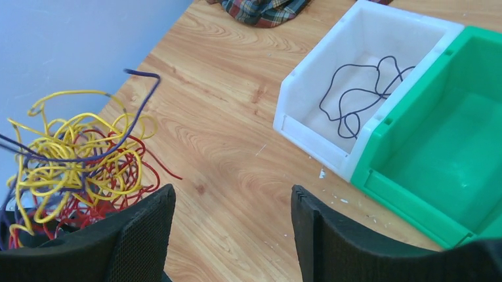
Compared with the fingertips, the green plastic bin seen at [441, 167] sits off to the side by 213 millimetres right.
To be level with the white bin seen at [379, 31], the gripper must still advance 253 millimetres.
Measured along the approach axis, the fingertips are short of the green plastic bin seen at [441, 167] by 101 millimetres.
Seen from the wrist camera, the white bin seen at [379, 31] is offset from the fingertips by 168 millimetres right.
